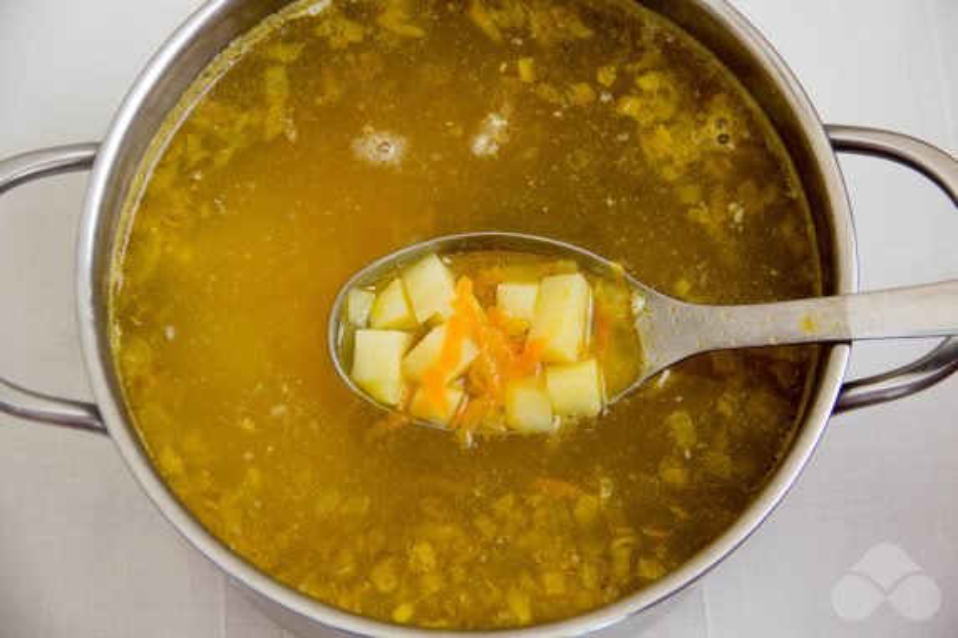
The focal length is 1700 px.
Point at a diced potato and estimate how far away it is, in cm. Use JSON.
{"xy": [561, 317], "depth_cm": 46.5}
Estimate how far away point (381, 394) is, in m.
0.470
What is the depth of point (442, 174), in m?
0.494
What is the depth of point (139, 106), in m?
0.474
